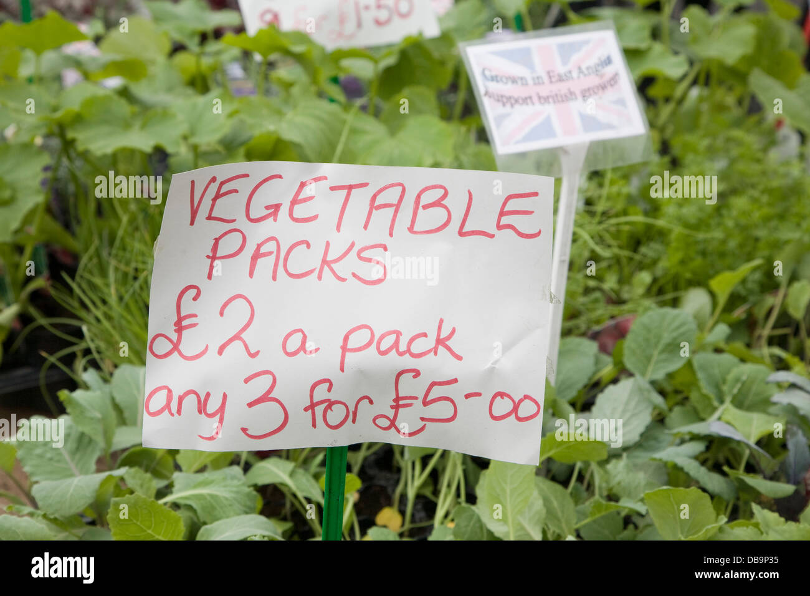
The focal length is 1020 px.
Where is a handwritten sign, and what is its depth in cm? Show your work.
Position in the image: (351, 310)
Opposite edges: (150, 317), (545, 304)
Size in pixels = sqrt((545 - 150)**2 + (317 - 304)**2) = 395 px
Physical size ~ 28.2 cm
Distance = focal length * physical size / size in pixels = 1020 * 28.2 / 395 = 72.8 cm
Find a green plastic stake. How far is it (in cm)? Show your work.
Position in the image: (334, 493)
Opposite edges: (331, 539), (337, 447)
Size in pixels = sqrt((337 - 331)**2 + (539 - 447)**2) = 92 px
Physical size ~ 6.9 cm
Distance = focal length * physical size / size in pixels = 1020 * 6.9 / 92 = 76.5 cm
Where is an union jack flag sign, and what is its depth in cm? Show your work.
Position in the image: (554, 90)
Opposite edges: (475, 85), (635, 96)
Size in pixels = sqrt((635 - 475)**2 + (96 - 85)**2) = 160 px
Physical size ~ 14.3 cm
Distance = focal length * physical size / size in pixels = 1020 * 14.3 / 160 = 91.2 cm
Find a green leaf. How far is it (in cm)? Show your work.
Position in the image: (124, 127)
Opposite edges: (75, 123), (185, 131)
Size in pixels = sqrt((185 - 75)**2 + (131 - 123)**2) = 110 px
Physical size ~ 11.6 cm
Distance = focal length * physical size / size in pixels = 1020 * 11.6 / 110 = 107.6 cm
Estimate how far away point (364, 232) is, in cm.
73.6
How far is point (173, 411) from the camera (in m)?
0.719
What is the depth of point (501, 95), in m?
0.892
